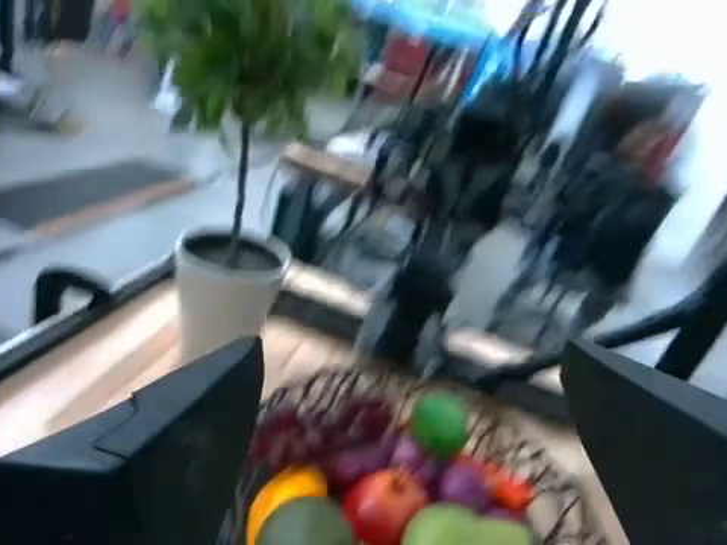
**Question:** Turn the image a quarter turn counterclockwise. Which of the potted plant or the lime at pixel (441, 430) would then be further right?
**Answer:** The lime

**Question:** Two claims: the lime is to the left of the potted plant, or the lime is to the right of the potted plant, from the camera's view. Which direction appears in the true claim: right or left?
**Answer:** Right

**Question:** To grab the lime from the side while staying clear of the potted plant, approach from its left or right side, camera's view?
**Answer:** Right

